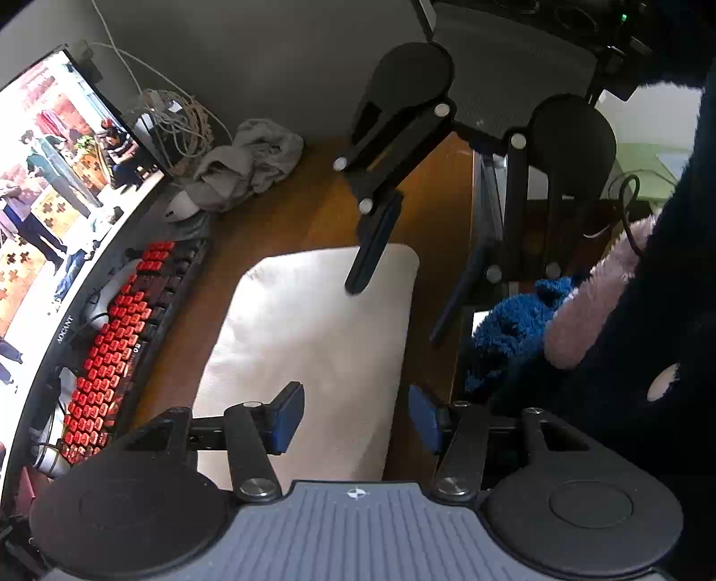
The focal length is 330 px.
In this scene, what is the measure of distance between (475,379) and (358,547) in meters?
0.300

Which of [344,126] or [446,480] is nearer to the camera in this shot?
[446,480]

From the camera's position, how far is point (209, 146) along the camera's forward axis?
19.93 inches

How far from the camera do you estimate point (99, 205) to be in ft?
1.173

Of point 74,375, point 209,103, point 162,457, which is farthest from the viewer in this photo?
point 209,103

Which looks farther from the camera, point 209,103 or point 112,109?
point 209,103

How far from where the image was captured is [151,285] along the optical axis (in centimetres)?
38.1

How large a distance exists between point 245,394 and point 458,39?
9.41 inches

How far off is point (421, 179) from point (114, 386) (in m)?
0.415

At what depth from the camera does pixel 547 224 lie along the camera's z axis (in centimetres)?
12.1

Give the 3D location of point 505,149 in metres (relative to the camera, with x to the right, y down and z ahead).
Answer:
(0.066, -0.074, 0.127)

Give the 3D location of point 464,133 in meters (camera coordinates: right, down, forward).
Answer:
(0.050, -0.084, 0.135)

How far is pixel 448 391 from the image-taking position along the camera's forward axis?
197 millimetres

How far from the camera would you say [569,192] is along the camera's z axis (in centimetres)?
11.5

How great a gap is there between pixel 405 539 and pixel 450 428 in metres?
0.055

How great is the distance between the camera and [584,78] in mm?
94

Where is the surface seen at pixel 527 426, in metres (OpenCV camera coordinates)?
(0.048, 0.032, 0.083)

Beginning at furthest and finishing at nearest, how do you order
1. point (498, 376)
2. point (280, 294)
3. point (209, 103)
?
1. point (209, 103)
2. point (498, 376)
3. point (280, 294)

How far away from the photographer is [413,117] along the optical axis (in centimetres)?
14.5

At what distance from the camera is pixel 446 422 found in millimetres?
99

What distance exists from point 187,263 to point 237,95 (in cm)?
30.6

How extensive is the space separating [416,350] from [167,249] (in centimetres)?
38.7

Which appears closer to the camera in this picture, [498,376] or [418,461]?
[418,461]
